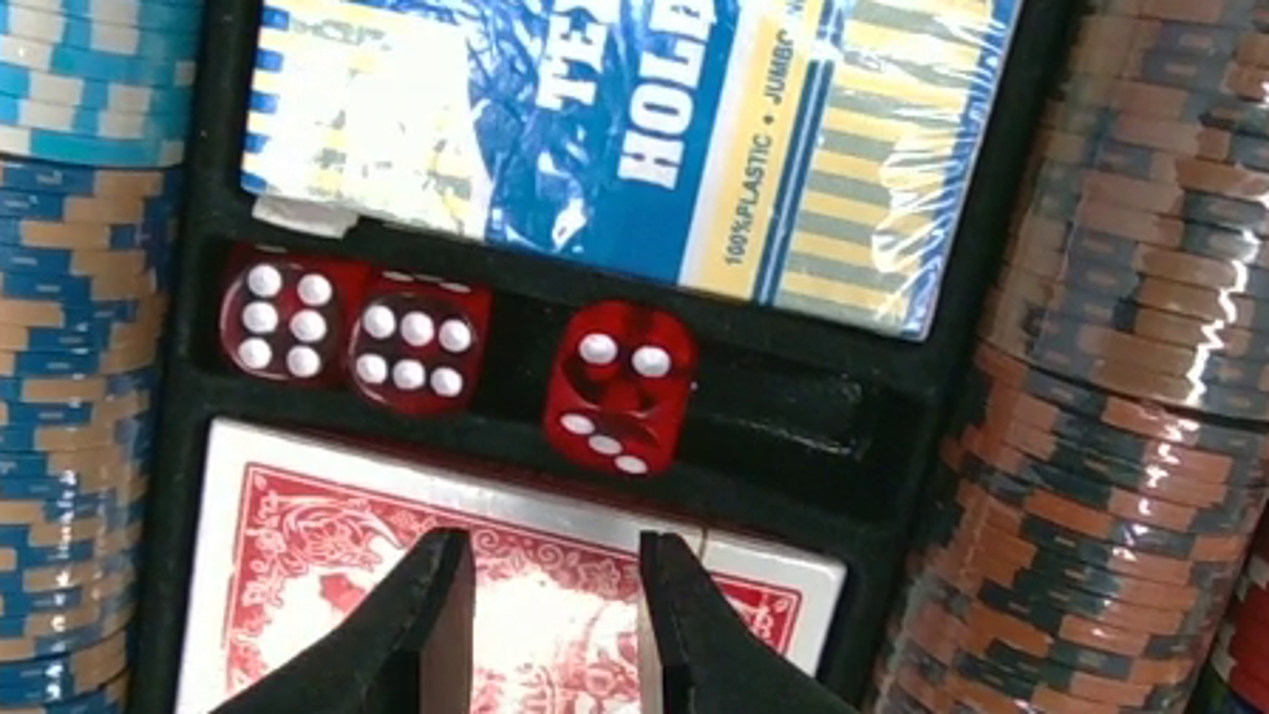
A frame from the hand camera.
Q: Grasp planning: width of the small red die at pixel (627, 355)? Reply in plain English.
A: 1.8 centimeters
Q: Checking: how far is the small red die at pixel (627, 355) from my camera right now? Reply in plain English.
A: The camera is 16.3 centimeters from the small red die at pixel (627, 355).
